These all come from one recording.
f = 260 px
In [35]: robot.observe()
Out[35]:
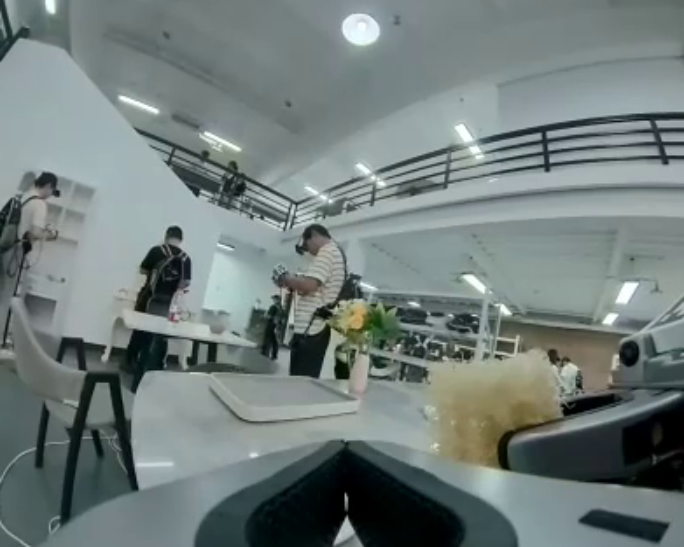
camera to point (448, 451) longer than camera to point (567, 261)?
Nope.
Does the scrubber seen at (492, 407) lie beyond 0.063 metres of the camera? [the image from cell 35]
Yep.
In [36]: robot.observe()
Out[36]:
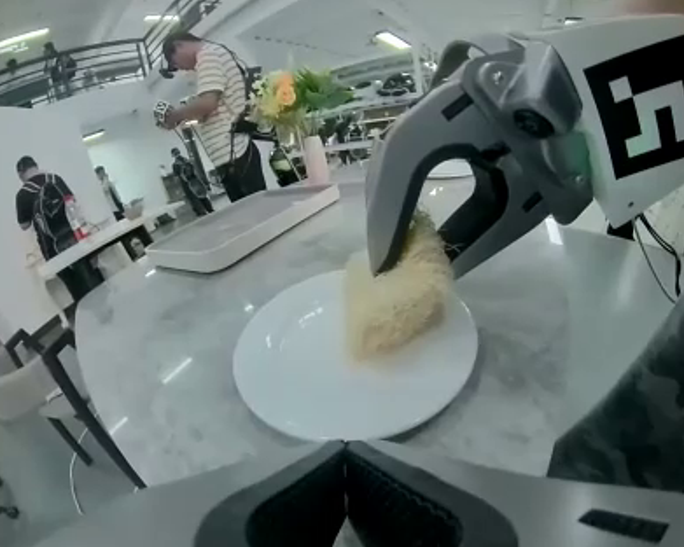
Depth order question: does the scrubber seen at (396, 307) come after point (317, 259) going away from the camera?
Nope.
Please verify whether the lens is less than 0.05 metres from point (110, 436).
Nope.
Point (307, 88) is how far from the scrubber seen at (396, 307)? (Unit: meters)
Measured point to point, the scrubber seen at (396, 307) and point (307, 88) are 0.62 metres apart.
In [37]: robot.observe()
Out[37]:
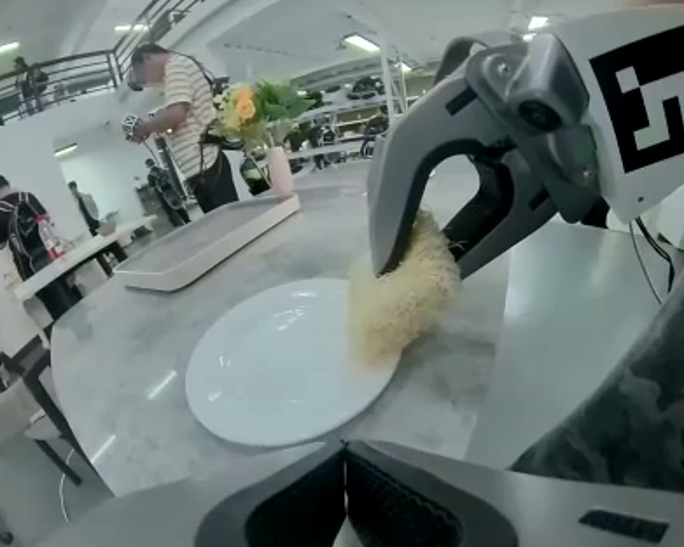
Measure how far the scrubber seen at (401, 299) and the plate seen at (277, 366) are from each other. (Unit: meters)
The plate seen at (277, 366) lies at a distance from the scrubber seen at (401, 299) of about 0.09 metres.
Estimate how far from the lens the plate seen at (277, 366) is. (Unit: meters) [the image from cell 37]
The camera is separated from the plate seen at (277, 366) by 0.17 metres.
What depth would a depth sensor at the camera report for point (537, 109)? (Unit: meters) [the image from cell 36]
Along the camera's viewing axis, point (537, 109) is 0.09 metres out.
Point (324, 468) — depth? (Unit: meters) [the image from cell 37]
Seen from the camera, point (324, 468) lies at a depth of 0.08 metres.
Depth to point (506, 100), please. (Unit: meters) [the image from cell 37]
The depth of point (506, 100) is 0.10 metres.
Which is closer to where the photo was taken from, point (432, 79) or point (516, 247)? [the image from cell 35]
Comparing point (432, 79) with point (516, 247), the nearer to the camera is point (516, 247).
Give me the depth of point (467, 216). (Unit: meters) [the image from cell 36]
The range from the camera to point (467, 216) is 0.16 metres.
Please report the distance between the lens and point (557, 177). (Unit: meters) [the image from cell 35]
Point (557, 177) lies at roughly 2.14 metres from the camera.
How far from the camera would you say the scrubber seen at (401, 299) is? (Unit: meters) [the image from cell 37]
The estimated depth of the scrubber seen at (401, 299) from the camera is 0.14 metres.
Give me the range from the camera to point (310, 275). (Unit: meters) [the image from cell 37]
Measured from the camera, point (310, 275) is 0.28 metres away.
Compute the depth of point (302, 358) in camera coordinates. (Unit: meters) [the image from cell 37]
Point (302, 358) is at a depth of 0.17 metres.
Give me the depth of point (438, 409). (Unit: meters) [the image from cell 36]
From the lens, point (438, 409) is about 0.11 metres away.
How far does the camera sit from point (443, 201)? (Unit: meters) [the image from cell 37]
The camera is separated from point (443, 201) by 0.45 metres.
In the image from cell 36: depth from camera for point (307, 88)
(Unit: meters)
By my estimate, point (307, 88) is 0.56 metres from the camera.
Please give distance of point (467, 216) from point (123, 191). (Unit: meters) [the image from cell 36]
The straight-line distance between point (467, 216) and point (123, 191) is 6.24 metres.
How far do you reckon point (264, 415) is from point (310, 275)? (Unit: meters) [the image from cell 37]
The Euclidean distance from point (264, 415) to point (310, 275) measures 0.17 metres.
